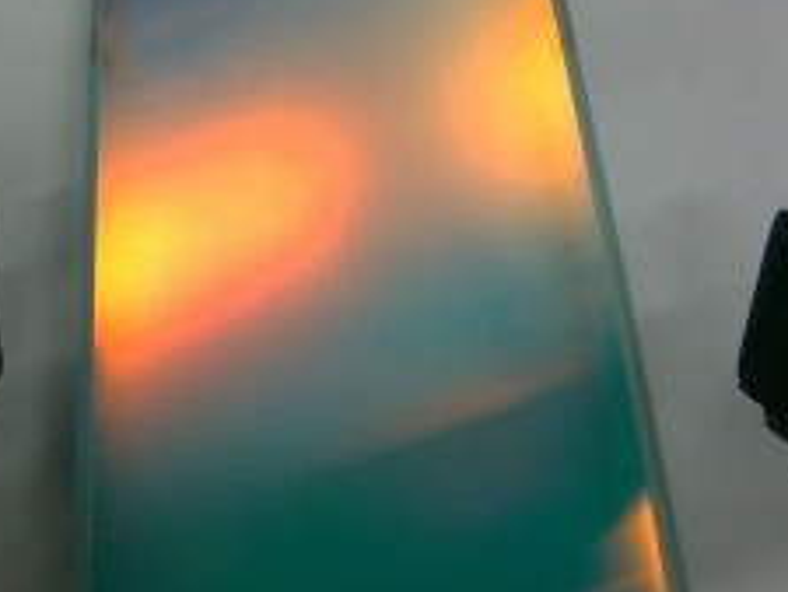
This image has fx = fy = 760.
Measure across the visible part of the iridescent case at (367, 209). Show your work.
Actual size ≈ 7.3 cm
Opposite edges: (96, 215), (604, 205)
Size in pixels = √((604 - 96)² + (215 - 205)²) = 508 px
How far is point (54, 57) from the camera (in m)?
0.127
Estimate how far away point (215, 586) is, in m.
0.093
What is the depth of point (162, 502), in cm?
9.6
